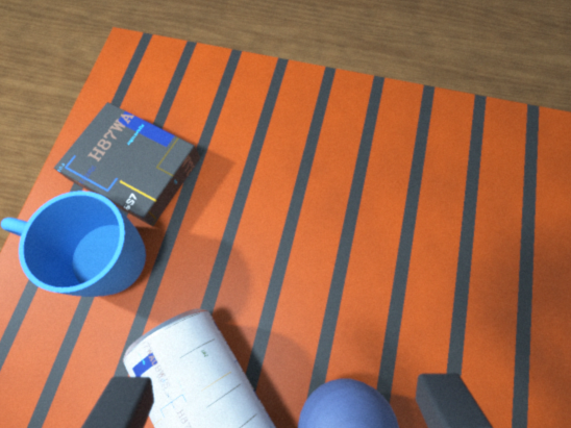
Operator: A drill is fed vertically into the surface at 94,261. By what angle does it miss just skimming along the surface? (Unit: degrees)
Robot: 90
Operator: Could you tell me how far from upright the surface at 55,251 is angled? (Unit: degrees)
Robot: 7
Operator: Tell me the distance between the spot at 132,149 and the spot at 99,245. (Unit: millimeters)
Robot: 88
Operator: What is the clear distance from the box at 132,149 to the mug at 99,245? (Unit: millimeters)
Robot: 7
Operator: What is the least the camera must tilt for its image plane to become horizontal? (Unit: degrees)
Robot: 20
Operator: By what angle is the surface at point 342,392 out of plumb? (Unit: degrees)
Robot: 34
